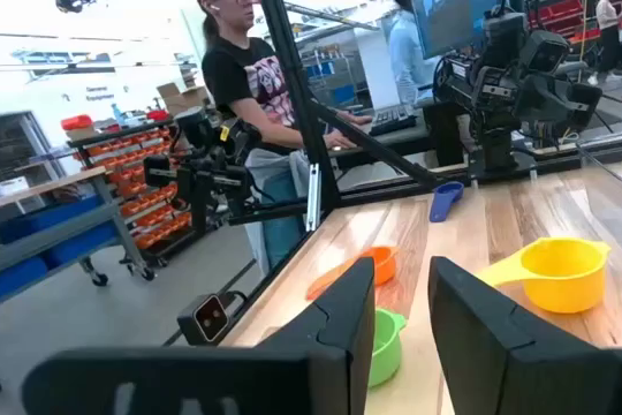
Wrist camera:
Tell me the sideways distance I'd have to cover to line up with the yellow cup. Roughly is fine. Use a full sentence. Laterally, the yellow cup lies away from the gripper tips by 187 millimetres right.
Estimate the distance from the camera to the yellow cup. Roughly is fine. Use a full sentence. The camera sees the yellow cup at a depth of 386 millimetres.
